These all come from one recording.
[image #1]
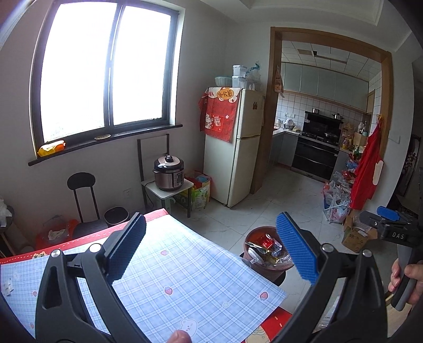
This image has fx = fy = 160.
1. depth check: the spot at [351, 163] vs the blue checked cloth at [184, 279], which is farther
I think the spot at [351, 163].
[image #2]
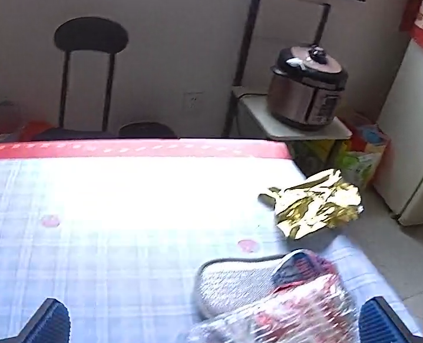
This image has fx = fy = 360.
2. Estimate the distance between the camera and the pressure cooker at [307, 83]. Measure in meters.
The depth is 1.20 m.
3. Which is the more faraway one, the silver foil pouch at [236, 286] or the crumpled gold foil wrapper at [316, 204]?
It would be the crumpled gold foil wrapper.
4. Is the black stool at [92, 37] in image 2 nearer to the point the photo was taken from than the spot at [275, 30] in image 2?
yep
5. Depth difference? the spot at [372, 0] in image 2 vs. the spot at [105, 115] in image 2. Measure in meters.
Around 0.28 m deeper.
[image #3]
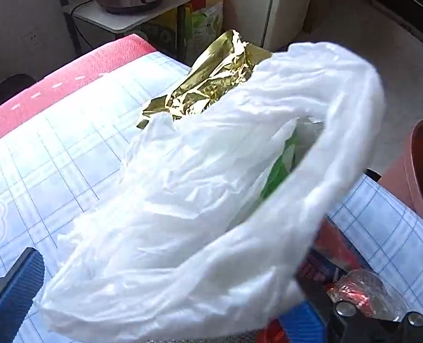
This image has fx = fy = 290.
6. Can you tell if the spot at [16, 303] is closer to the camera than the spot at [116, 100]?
yep
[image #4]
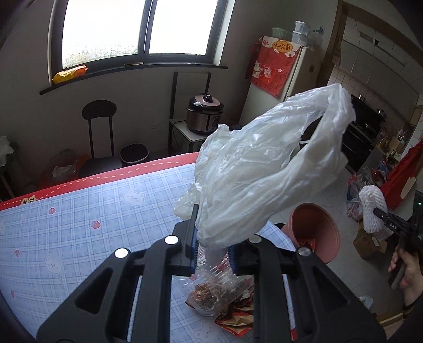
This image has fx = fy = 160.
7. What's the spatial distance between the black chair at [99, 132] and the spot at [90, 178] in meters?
approx 0.82 m
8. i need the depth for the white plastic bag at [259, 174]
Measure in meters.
0.07 m, roughly.
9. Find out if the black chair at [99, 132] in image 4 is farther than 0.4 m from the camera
yep
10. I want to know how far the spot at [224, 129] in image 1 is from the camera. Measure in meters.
Roughly 1.66 m from the viewpoint.
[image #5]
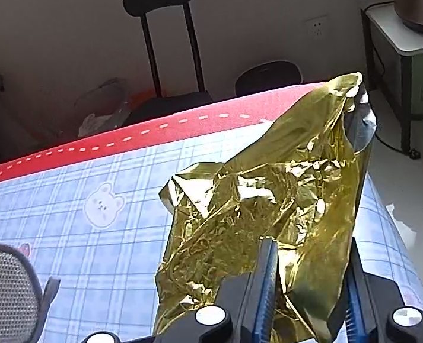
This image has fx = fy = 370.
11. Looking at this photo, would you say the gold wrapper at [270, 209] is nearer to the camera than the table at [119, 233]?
yep
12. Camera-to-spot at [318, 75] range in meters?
Depth: 1.35 m.
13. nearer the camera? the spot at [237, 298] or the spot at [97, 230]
The spot at [237, 298] is closest.
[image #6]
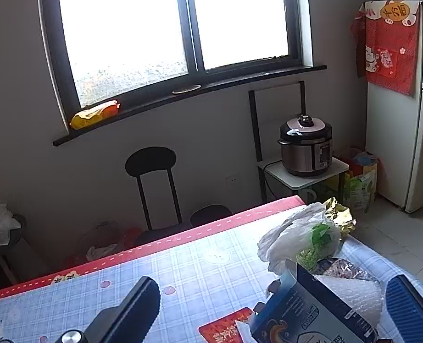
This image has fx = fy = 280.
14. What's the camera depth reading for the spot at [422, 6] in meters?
Close to 0.97 m.
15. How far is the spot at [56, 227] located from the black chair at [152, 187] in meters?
Somewhere around 0.60 m.
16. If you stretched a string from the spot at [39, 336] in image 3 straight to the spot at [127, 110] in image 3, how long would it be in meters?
roughly 0.22 m
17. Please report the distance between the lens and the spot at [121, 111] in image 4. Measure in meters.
Maybe 1.04 m.
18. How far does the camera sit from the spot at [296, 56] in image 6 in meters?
Looks like 1.67 m.
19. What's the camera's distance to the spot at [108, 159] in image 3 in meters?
That's 0.24 m.
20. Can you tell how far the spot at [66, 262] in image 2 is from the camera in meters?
Close to 0.41 m.
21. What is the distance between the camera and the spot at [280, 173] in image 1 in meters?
I'd say 3.00 m.
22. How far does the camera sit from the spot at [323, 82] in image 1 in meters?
2.37 m from the camera.
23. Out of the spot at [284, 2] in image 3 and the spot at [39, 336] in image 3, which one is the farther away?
The spot at [284, 2] in image 3 is the more distant one.
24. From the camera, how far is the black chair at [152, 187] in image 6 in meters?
It's about 1.51 m away.
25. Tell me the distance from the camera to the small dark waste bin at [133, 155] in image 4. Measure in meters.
The small dark waste bin at [133, 155] in image 4 sits about 1.19 m away.
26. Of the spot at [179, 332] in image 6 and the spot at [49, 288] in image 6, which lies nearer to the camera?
Should be the spot at [179, 332] in image 6.
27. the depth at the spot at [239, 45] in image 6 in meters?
Roughly 1.55 m.
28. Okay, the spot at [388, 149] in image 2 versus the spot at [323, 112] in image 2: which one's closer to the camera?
the spot at [323, 112] in image 2
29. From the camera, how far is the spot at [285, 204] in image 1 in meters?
Looks like 2.07 m.
